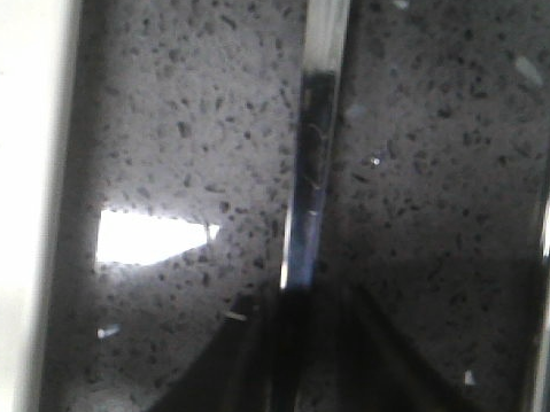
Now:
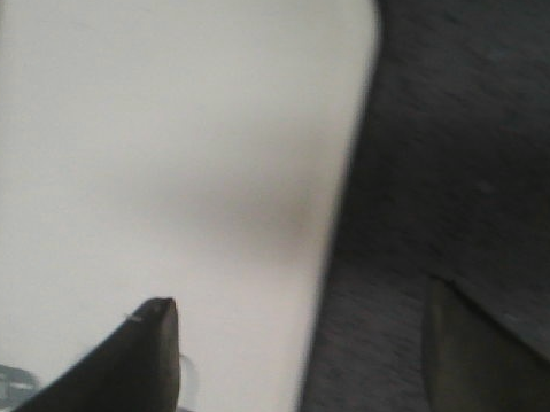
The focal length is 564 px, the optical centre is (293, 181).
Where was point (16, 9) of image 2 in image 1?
out of view
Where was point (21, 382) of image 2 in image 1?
out of view
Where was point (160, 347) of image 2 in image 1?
on the gripper
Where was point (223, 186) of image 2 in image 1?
out of view
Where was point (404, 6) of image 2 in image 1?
out of view
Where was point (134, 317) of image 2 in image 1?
on the gripper
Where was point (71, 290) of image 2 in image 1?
out of view
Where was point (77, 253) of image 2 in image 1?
out of view
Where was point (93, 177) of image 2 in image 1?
out of view
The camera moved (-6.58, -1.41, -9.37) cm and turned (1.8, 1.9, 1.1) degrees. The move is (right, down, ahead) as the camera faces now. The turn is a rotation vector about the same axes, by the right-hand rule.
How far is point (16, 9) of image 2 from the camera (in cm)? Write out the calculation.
In image 1: out of view, so can't triangulate
Depth by eye ≈ 20.5 cm
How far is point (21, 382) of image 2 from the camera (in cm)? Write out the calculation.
In image 1: out of view, so can't triangulate
Depth by eye ≈ 21.5 cm
